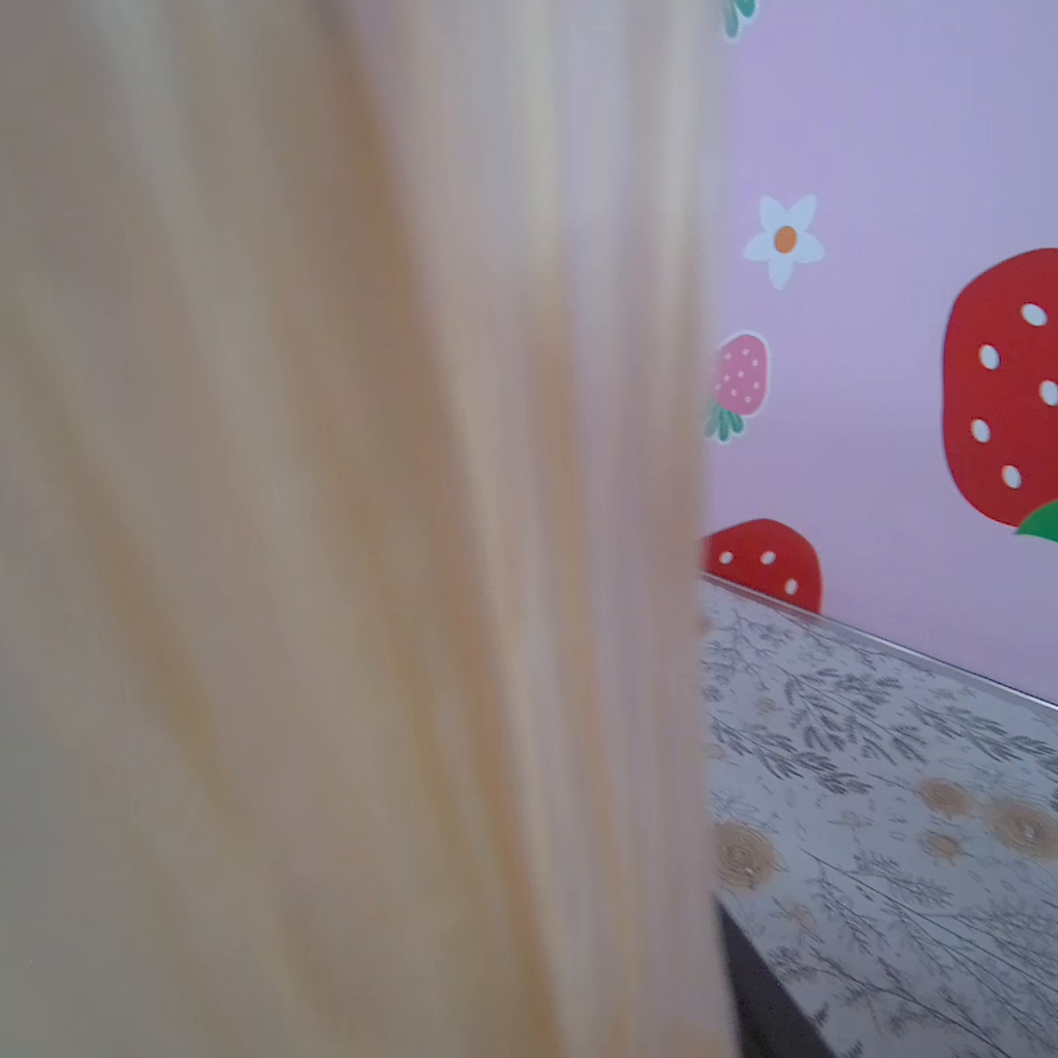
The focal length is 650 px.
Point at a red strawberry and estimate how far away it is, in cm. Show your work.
Position in the image: (762, 556)
Edges: (710, 536), (820, 576)
Apparent span = √((820 - 710)² + (576 - 536)²) = 117 px
True span ≈ 10.8 cm
Depth = focal length × true span / apparent span = 650 × 10.8 / 117 = 60.0 cm
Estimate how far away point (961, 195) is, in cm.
42.2
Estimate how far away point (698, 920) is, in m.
0.084
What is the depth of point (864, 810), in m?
0.406
